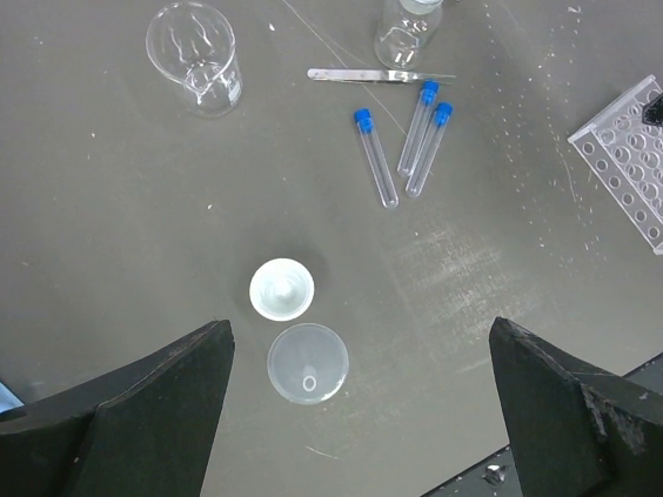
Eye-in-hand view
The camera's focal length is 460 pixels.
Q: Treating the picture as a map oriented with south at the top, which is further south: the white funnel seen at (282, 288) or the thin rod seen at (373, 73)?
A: the thin rod
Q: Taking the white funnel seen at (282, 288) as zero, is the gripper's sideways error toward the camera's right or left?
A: right
